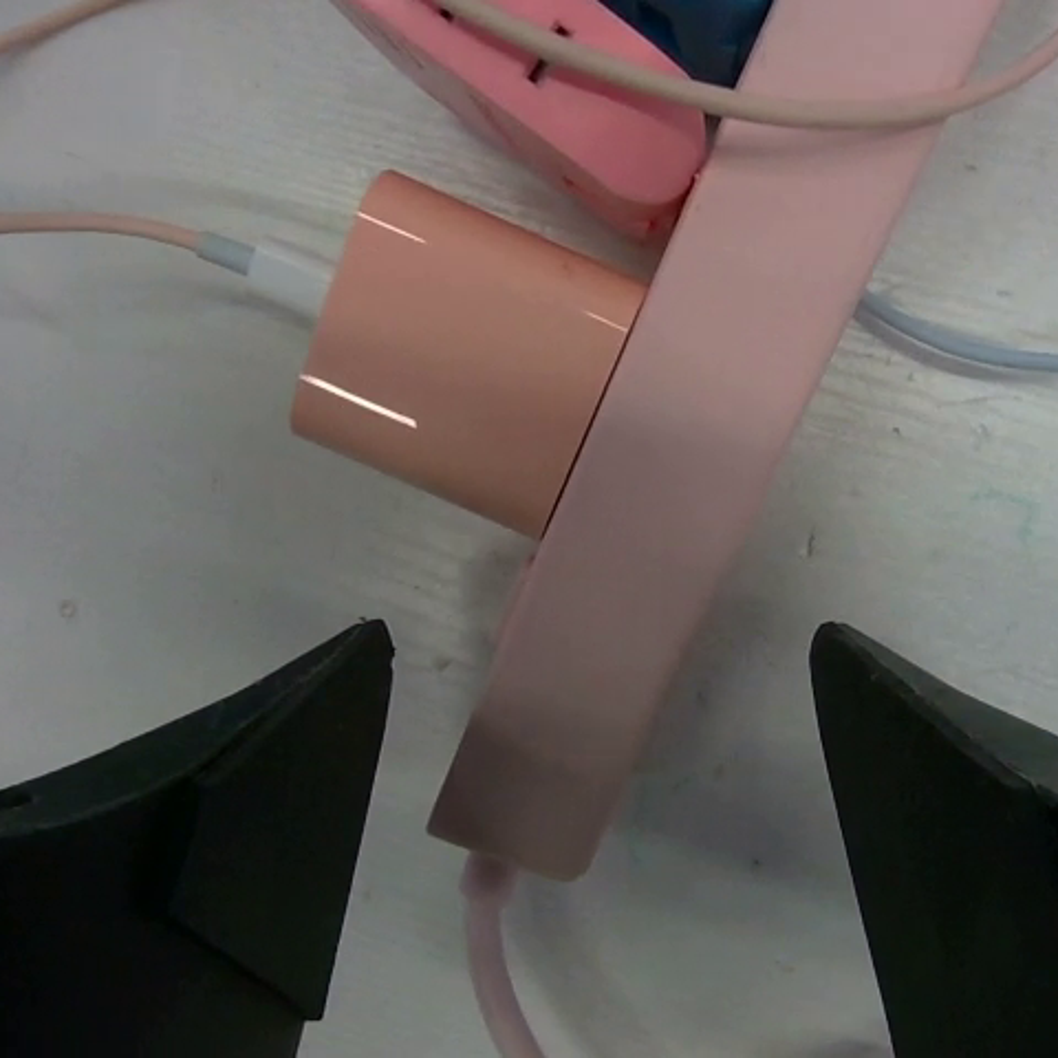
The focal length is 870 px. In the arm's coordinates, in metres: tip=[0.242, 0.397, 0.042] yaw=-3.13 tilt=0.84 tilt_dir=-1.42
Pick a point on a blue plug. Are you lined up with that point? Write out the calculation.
Blue plug: pixel (706, 34)
Spot straight below the gripper: (600, 647)
Gap right in the image ≈ 0.019 m
Gap up in the image ≈ 0.088 m
Image right, in the arm's axes = (cos(yaw), sin(yaw)) = (cos(-3.13), sin(-3.13)) = (-1.000, -0.012)
Image up, in the arm's axes = (-sin(yaw), cos(yaw)) = (0.012, -1.000)
Move = gap right × image right + gap up × image up = 0.019 × (-1.000, -0.012) + 0.088 × (0.012, -1.000) = (-0.018, -0.088) m
Goal = tip + move = (0.242, 0.397) + (-0.018, -0.088) = (0.224, 0.309) m
Distance to move = √((-0.018)² + (-0.088)²) = 0.090 m
Lined up (within 0.02 m)? 0.090 ≥ 0.02, so no
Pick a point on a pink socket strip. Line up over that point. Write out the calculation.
Pink socket strip: pixel (794, 210)
Spot straight below the gripper: (600, 647)
Gap right in the image ≈ 0.031 m
Gap up in the image ≈ 0.064 m
Image right, in the arm's axes = (cos(yaw), sin(yaw)) = (cos(-3.13), sin(-3.13)) = (-1.000, -0.012)
Image up, in the arm's axes = (-sin(yaw), cos(yaw)) = (0.012, -1.000)
Move = gap right × image right + gap up × image up = 0.031 × (-1.000, -0.012) + 0.064 × (0.012, -1.000) = (-0.030, -0.064) m
Goal = tip + move = (0.242, 0.397) + (-0.030, -0.064) = (0.212, 0.333) m
Distance to move = √((-0.030)² + (-0.064)²) = 0.071 m
Already lined up (within 0.02 m)? 0.071 ≥ 0.02, so no
